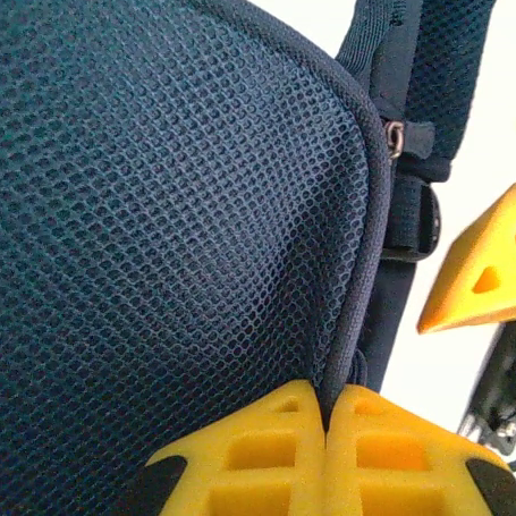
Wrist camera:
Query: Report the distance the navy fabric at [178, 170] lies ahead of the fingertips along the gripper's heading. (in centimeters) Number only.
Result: 1.6
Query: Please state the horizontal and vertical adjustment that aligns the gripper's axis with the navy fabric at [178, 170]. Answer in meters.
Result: 0.029 to the left / 0.047 up
